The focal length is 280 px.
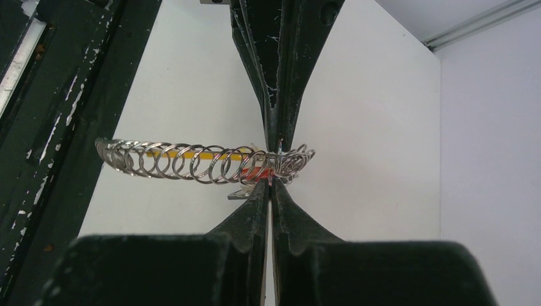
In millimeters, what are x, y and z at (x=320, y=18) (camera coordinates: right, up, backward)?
(20, 56, -113)

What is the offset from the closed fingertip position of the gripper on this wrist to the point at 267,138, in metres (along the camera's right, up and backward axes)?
(-0.001, 0.026, -0.006)

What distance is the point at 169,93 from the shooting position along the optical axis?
1.106 feet

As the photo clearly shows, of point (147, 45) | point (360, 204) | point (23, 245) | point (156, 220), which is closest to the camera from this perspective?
point (23, 245)

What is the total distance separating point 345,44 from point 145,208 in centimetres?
46.3

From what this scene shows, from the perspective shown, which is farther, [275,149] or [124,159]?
[275,149]

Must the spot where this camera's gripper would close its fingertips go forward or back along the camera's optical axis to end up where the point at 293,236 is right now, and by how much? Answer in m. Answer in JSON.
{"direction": "back", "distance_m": 0.074}

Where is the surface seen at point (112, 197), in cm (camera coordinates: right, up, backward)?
(-17.0, -4.7, -28.8)

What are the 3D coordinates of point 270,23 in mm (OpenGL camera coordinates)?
(-1, 54, -113)

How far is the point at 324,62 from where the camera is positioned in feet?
1.641

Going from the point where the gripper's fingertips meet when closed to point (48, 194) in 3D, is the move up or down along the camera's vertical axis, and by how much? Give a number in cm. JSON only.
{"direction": "down", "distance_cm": 2.3}

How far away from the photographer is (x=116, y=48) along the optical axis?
315 mm

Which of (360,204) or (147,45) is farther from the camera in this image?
(360,204)

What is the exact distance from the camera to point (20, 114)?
0.835 ft

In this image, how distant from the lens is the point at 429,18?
72.1cm

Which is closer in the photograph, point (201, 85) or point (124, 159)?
point (124, 159)

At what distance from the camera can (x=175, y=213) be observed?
1.055 feet

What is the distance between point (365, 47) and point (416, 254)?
2.030 feet

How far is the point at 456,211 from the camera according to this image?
0.626 meters

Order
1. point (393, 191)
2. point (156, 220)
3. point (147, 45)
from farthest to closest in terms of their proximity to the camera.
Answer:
point (393, 191) → point (147, 45) → point (156, 220)

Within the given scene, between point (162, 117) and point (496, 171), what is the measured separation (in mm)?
668

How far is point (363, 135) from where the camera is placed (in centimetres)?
53.3

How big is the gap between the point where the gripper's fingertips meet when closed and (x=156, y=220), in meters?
0.214

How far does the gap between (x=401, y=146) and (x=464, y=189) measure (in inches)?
7.41

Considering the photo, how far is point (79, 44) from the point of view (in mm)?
289

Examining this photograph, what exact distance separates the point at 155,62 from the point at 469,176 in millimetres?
681

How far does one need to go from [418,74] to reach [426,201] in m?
0.315
